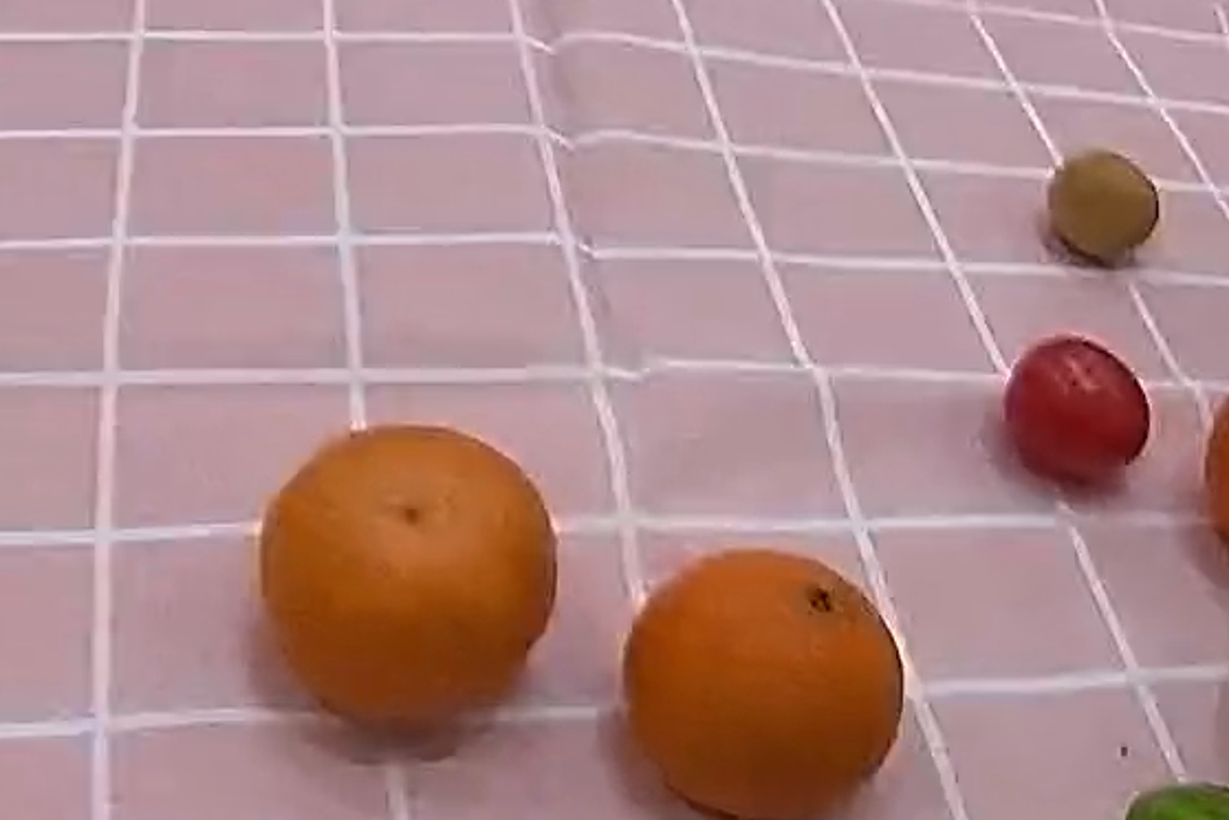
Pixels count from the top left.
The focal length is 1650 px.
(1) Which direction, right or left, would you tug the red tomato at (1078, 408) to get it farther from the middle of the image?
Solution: Right
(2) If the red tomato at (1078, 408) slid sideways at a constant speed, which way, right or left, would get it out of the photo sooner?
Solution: Right
